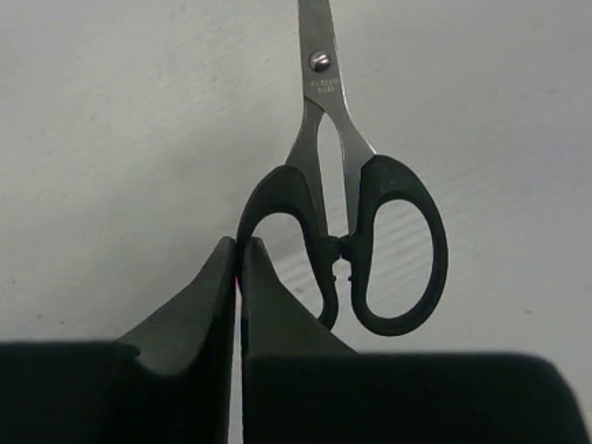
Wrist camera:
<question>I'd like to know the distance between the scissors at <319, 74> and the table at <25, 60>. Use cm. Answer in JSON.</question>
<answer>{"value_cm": 11.7}</answer>
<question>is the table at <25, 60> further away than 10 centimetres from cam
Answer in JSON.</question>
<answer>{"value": true}</answer>
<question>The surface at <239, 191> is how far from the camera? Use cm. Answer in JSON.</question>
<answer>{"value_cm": 20.5}</answer>
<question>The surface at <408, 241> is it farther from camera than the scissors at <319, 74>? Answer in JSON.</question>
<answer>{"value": true}</answer>
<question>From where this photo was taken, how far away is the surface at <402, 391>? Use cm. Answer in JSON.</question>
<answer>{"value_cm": 3.4}</answer>
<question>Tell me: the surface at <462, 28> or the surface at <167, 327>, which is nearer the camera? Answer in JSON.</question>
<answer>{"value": "surface at <167, 327>"}</answer>
